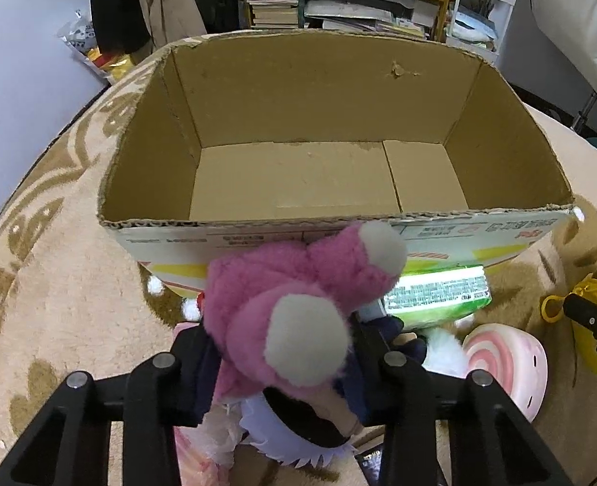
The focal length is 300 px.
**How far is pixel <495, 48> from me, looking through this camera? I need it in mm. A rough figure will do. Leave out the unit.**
689

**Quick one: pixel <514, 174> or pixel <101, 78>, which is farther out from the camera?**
pixel <101, 78>

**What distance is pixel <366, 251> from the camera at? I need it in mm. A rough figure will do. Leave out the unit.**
88

